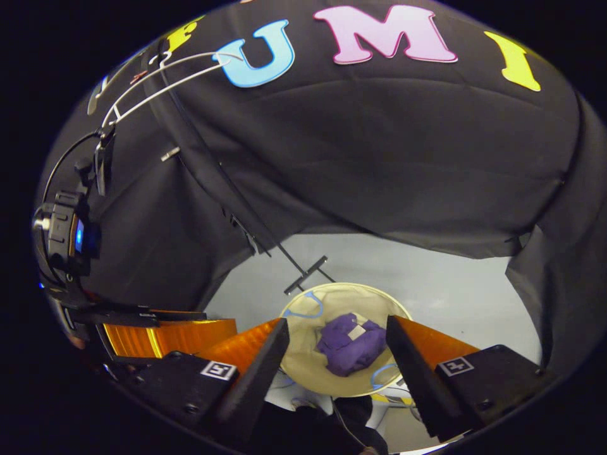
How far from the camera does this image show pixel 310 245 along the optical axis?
46.38 inches

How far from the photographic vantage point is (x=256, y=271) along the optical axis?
121.5 centimetres

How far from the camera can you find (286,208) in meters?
1.091

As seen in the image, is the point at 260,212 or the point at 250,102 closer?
the point at 250,102

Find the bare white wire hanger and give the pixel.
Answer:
[171,82]

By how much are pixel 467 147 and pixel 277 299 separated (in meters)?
1.130

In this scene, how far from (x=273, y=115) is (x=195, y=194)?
0.660 meters

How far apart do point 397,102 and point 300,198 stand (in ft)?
2.213

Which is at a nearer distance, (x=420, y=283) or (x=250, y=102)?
(x=250, y=102)

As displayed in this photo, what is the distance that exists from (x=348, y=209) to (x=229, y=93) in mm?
776

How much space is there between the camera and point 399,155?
0.573 m

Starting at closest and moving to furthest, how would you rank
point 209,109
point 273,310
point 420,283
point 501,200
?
point 501,200 → point 209,109 → point 420,283 → point 273,310

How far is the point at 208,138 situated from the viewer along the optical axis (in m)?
0.774

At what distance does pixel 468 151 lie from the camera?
0.421 metres

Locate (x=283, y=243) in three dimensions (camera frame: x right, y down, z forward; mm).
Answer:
(-128, 115, 1276)

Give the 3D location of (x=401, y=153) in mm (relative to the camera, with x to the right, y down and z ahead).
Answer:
(307, -279, 561)

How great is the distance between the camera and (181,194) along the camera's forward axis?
0.925 meters

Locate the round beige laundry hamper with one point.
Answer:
(306, 366)

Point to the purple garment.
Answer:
(351, 342)

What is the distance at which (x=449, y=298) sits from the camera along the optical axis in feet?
2.192
